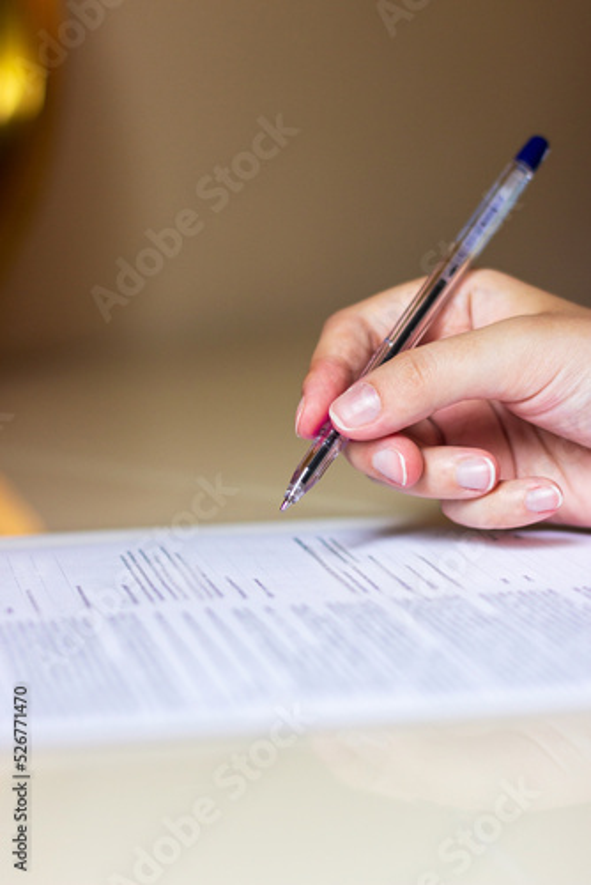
**Width of the ballpoint pen please. (in cm)**
0.7 centimeters

**What size is the ballpoint pen along its longest edge?
(A) 26.3 centimeters (B) 13.2 centimeters**
(B) 13.2 centimeters

**For this image, determine the depth of the ballpoint pen.
(A) 29.8 centimeters (B) 48.9 centimeters**
(B) 48.9 centimeters

